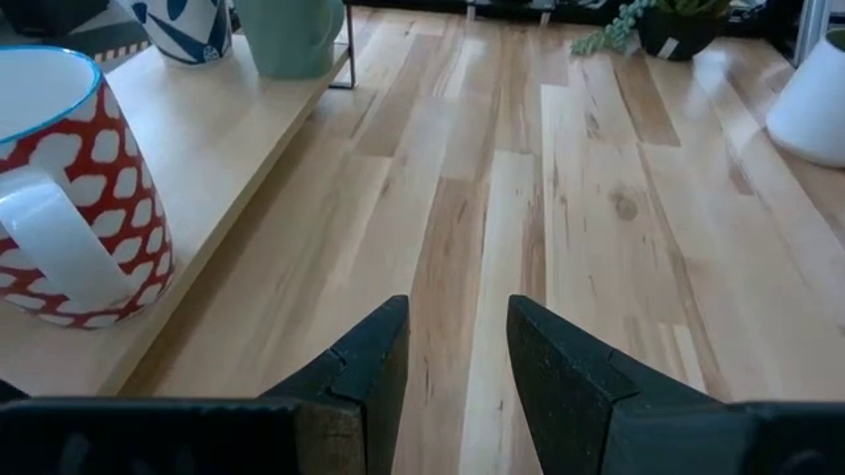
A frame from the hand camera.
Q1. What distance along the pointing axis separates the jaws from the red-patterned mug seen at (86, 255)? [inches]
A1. 1.5

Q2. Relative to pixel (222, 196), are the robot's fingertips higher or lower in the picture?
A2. lower

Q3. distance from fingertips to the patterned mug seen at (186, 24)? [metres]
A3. 0.394

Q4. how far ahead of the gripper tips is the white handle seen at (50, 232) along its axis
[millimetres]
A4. 30

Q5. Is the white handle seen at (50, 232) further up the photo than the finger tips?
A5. yes

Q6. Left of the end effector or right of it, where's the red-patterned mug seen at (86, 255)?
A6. left

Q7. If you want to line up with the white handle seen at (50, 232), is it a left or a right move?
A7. left

